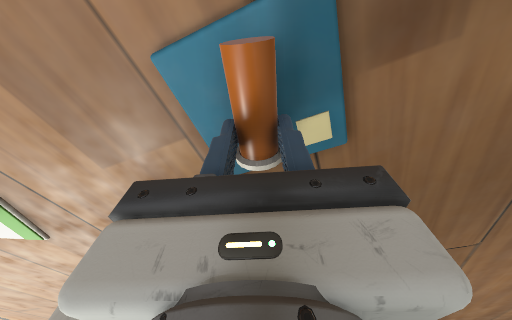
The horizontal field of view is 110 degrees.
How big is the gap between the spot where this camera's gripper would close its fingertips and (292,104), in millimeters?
51

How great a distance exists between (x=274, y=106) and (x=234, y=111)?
0.030 meters

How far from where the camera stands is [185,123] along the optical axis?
208 millimetres

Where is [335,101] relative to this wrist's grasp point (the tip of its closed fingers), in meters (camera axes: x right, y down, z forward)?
(0.079, -0.029, 0.021)

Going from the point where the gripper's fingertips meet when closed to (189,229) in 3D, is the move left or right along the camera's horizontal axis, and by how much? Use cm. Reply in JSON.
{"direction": "left", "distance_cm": 2.3}

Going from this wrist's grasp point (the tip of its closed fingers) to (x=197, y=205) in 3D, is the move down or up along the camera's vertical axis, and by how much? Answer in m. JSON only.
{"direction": "down", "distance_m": 0.047}

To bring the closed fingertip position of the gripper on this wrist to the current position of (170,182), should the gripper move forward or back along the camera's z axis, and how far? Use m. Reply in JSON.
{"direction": "back", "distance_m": 0.081}

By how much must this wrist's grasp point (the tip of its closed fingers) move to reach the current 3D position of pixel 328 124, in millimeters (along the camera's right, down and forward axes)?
(78, -9, 35)

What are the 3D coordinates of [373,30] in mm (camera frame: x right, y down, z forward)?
(100, -110, 153)

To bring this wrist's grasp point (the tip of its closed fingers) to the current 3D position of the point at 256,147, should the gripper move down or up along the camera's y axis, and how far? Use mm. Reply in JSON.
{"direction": "down", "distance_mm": 20}

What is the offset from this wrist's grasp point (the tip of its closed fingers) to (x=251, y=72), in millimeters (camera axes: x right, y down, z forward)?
(-4, -24, -50)

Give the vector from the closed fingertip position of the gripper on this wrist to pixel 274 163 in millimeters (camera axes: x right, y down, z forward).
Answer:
(15, 33, -8)

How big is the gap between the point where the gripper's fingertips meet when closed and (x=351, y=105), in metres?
0.111

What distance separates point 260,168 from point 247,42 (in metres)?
0.090

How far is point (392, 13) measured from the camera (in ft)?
0.480

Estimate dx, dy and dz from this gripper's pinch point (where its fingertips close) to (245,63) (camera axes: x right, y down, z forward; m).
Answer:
(-0.007, -0.028, -0.054)

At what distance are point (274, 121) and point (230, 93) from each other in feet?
0.127

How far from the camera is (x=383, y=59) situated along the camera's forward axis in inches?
6.56

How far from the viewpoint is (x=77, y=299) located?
0.158 feet

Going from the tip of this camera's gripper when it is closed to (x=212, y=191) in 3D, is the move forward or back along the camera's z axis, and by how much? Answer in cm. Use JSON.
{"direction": "back", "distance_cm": 8.8}
